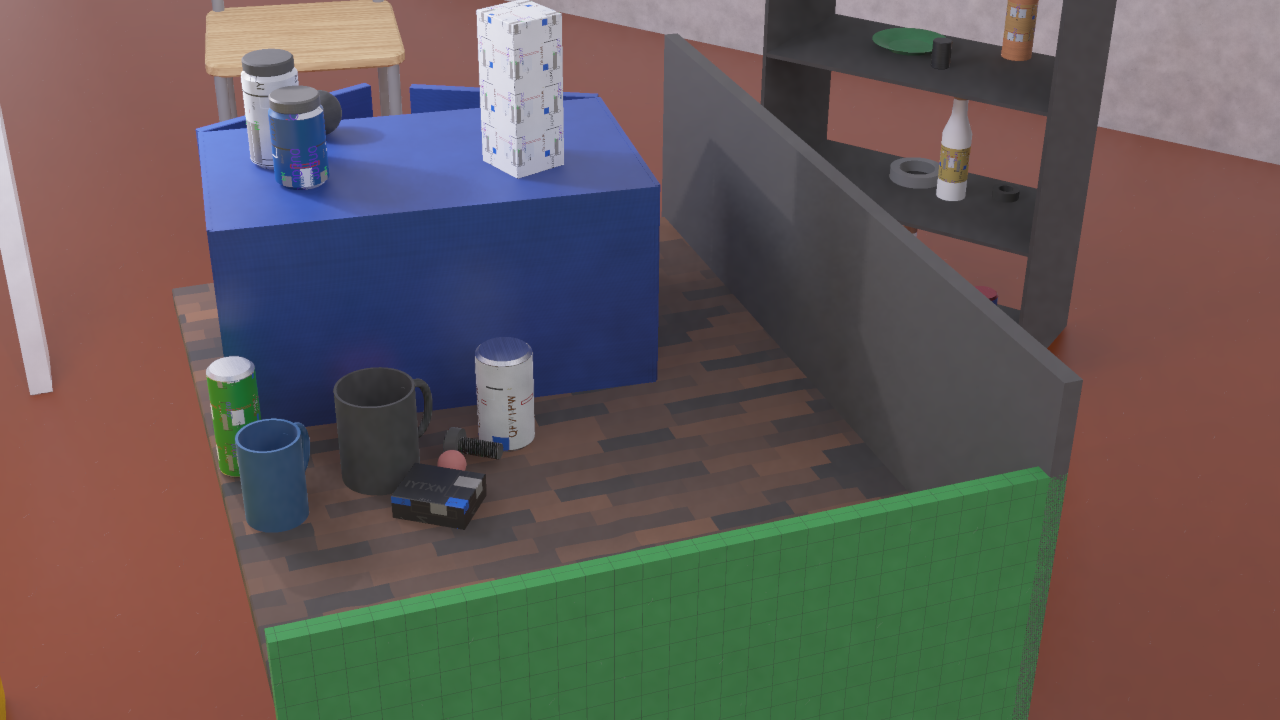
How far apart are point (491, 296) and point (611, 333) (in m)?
0.162

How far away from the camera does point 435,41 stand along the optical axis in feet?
16.971

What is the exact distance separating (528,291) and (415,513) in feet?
1.046

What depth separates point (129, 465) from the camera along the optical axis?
121.02 inches

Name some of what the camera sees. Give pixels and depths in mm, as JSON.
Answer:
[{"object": "mug", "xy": [379, 430], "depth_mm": 1812}, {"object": "can", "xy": [505, 392], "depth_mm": 1888}]

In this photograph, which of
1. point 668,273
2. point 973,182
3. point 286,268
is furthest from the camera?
point 973,182

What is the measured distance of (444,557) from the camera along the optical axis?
175.4cm

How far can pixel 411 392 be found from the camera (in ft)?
5.990

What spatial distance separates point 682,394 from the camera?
80.72 inches

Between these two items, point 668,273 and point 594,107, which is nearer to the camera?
point 594,107

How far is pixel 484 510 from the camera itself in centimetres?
182.9

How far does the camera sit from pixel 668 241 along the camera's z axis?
243.1 centimetres

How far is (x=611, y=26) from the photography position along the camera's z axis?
5313 millimetres

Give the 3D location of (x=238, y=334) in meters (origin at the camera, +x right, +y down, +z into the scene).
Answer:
(-0.461, -0.029, 1.896)

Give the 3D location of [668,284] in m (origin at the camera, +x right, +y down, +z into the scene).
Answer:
(0.040, -0.106, 2.310)

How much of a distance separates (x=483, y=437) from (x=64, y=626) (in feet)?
3.604

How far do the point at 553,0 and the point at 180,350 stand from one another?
239.4cm

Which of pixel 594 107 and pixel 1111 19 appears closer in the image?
pixel 594 107
